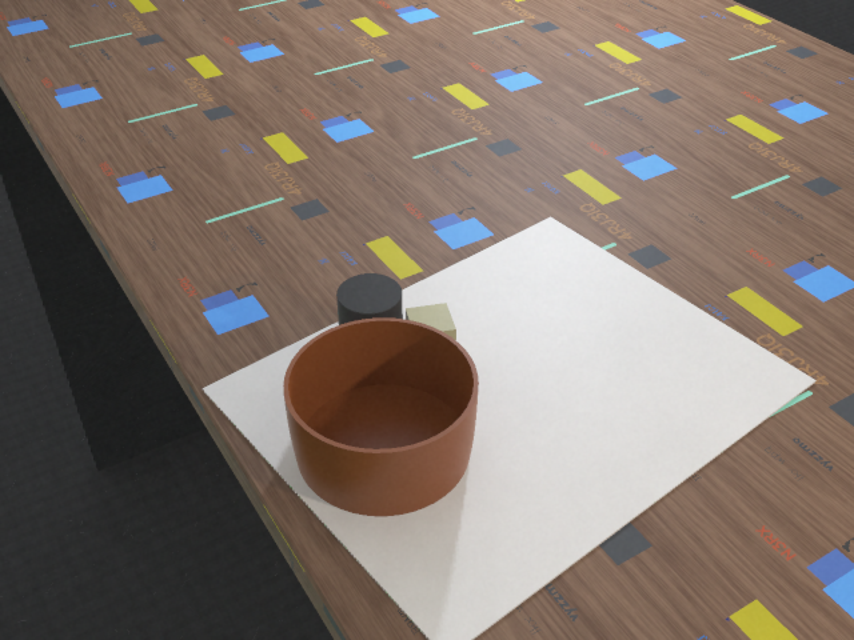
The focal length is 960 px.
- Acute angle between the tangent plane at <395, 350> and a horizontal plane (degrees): 88 degrees
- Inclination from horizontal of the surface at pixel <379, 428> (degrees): 0 degrees
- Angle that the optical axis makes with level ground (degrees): 40 degrees
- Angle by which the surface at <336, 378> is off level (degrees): 86 degrees
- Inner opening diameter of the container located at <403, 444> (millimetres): 118 mm
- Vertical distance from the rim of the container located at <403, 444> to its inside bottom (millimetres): 58 mm
